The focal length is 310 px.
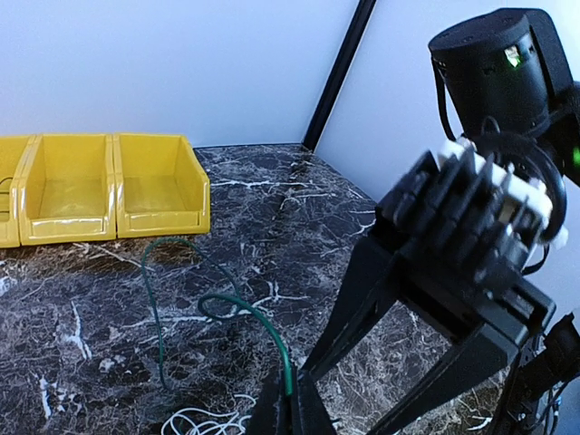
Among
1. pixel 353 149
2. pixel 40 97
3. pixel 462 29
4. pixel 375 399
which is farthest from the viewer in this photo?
pixel 353 149

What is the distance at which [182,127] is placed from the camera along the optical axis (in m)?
0.604

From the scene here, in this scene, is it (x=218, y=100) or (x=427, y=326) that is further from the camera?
(x=218, y=100)

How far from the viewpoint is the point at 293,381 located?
0.269 ft

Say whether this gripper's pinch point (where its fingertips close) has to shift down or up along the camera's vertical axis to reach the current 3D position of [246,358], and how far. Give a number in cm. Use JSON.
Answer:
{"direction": "down", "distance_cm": 8.9}

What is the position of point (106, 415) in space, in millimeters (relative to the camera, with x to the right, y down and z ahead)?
(-150, 168, 200)

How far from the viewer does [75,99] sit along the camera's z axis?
0.418 metres

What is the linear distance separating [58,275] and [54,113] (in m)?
0.298

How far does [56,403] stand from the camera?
18.6cm

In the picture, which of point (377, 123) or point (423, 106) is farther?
point (377, 123)

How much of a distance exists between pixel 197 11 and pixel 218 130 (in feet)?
0.903

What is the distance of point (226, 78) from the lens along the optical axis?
59.3 cm

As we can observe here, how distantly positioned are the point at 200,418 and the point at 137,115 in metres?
0.510

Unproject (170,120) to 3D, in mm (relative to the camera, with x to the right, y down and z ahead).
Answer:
(-224, -196, 578)

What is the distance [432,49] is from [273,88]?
61.5 cm

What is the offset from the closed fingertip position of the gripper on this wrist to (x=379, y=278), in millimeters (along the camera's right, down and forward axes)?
(39, -28, 35)

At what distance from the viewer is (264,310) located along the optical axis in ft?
1.163

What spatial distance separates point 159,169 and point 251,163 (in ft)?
0.698

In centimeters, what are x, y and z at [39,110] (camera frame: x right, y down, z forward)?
(-40.0, -17.9, 38.2)

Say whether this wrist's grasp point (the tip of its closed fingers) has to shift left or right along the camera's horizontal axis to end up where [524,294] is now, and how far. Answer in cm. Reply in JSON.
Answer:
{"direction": "right", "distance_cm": 9.9}

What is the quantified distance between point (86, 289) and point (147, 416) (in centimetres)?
15.5

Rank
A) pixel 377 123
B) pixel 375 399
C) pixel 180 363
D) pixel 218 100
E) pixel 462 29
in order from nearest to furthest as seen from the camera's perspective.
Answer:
pixel 462 29, pixel 180 363, pixel 375 399, pixel 218 100, pixel 377 123

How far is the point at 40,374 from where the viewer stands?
0.648ft

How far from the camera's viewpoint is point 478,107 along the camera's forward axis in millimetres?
119

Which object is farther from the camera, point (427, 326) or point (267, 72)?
point (267, 72)

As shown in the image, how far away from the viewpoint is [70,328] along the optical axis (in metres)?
0.247

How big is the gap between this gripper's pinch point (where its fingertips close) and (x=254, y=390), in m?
0.213
